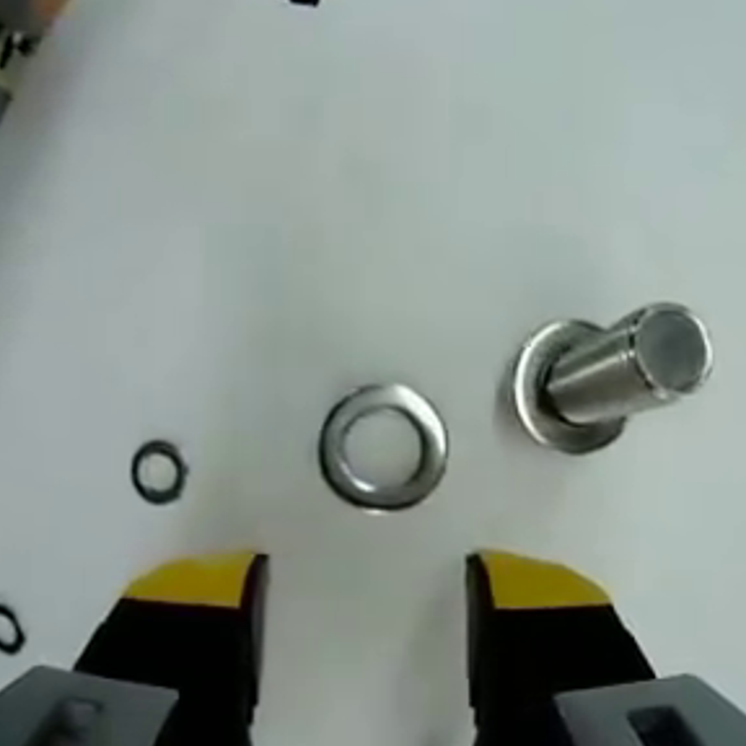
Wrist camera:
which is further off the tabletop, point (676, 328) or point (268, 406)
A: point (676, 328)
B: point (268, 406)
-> A
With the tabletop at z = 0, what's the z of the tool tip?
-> 0.6 in.
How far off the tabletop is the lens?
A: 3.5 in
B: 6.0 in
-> B
